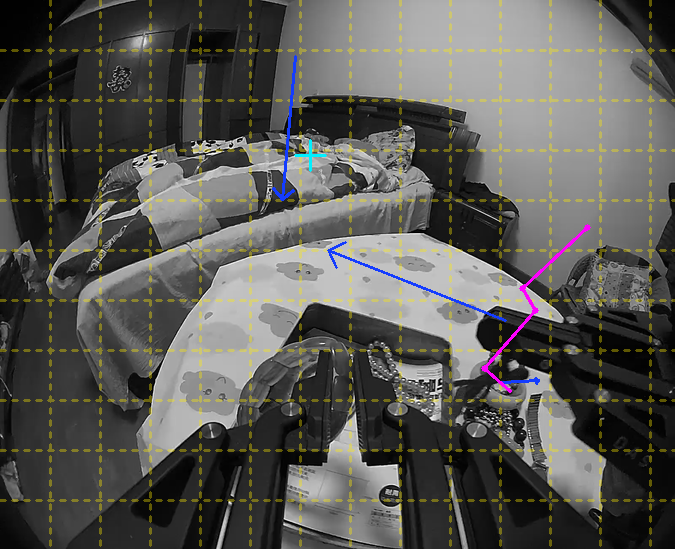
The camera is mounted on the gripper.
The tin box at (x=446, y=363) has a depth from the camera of 23 centimetres.
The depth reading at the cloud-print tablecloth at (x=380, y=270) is 39 centimetres.
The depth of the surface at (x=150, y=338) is 63 centimetres.
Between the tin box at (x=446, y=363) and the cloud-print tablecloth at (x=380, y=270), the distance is 20 centimetres.
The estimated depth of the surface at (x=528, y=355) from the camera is 9 centimetres.
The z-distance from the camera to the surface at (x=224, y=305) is 29 centimetres.
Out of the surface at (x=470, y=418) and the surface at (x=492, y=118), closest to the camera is the surface at (x=470, y=418).
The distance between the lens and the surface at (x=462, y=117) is 137 centimetres.
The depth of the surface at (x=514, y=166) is 135 centimetres.
